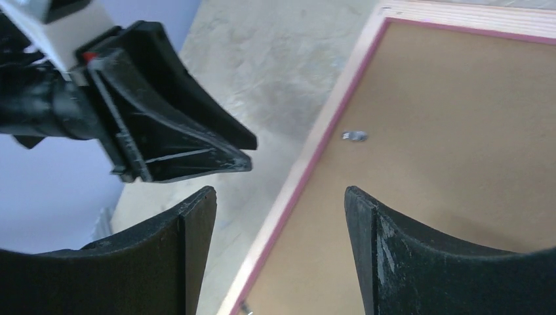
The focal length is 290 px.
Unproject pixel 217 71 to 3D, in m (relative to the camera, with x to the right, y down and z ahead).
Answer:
(-0.099, -0.136, 0.425)

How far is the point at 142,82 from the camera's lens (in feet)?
0.590

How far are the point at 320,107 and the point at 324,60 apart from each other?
0.165 ft

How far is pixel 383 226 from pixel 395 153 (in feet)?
0.445

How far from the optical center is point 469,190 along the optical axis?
182 millimetres

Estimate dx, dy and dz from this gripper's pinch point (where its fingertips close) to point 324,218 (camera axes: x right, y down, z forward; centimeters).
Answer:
(3.7, 3.3, 9.6)

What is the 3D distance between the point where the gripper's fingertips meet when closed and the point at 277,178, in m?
0.151

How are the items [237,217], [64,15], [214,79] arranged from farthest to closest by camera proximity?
[214,79]
[237,217]
[64,15]

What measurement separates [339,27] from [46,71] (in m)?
0.248

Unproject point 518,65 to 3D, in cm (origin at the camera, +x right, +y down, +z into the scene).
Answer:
(14.7, -6.1, 17.6)

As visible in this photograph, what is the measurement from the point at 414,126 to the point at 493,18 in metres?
0.081

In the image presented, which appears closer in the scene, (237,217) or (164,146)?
(164,146)

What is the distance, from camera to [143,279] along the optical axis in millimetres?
72

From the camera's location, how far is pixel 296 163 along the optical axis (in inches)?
10.65

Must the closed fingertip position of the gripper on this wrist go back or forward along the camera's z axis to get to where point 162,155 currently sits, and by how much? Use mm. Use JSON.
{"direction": "forward", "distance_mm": 64}

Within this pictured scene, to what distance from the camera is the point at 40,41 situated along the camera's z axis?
0.507 feet

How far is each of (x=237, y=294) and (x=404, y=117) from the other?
0.233 metres

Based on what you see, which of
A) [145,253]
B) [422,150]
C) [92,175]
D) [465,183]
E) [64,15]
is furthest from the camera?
[92,175]

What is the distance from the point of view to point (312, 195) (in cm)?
25.7

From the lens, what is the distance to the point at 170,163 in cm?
22.3

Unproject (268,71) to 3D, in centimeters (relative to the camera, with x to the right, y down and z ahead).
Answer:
(-1.8, -11.0, 34.4)

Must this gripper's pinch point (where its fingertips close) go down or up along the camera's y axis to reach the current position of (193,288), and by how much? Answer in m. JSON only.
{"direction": "down", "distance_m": 0.034}

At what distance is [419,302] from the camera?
6.9 cm

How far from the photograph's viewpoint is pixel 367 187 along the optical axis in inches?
8.87

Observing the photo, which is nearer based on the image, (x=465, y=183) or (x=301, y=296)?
(x=465, y=183)

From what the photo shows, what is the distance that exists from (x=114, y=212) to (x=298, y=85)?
525 millimetres

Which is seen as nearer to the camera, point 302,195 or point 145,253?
point 145,253
